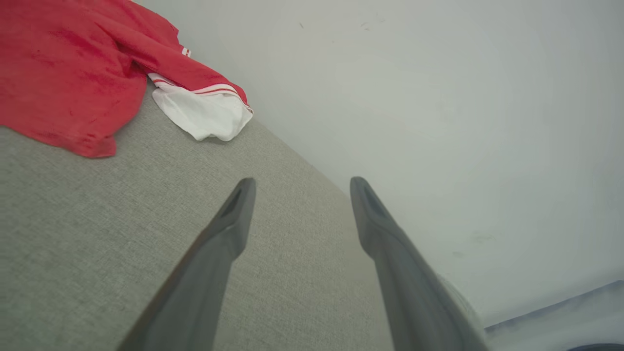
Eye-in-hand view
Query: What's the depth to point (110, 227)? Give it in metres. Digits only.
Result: 0.175
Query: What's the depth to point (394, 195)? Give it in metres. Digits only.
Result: 0.720
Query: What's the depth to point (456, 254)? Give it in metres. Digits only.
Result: 0.808
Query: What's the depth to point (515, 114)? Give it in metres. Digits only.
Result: 0.565
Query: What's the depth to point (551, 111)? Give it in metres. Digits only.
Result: 0.550
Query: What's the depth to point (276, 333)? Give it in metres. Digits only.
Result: 0.209
